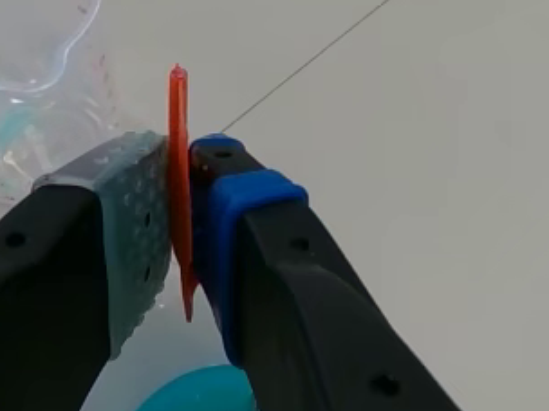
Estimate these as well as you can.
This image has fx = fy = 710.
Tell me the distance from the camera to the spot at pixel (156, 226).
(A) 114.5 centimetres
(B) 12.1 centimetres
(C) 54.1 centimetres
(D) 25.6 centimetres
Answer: B
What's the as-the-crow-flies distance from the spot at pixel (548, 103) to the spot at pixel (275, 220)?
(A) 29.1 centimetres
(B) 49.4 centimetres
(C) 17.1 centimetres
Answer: A
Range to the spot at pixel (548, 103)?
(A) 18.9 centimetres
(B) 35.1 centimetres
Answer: B
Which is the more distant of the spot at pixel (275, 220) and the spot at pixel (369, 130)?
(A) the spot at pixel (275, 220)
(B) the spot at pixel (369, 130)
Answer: B
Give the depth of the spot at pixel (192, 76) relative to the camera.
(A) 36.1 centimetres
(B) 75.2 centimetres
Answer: A
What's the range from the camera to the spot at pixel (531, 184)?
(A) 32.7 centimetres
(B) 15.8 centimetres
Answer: A
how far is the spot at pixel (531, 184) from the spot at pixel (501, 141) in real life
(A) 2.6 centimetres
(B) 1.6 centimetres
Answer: A
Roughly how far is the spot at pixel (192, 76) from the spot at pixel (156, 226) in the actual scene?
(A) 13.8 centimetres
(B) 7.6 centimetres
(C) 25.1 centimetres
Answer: C
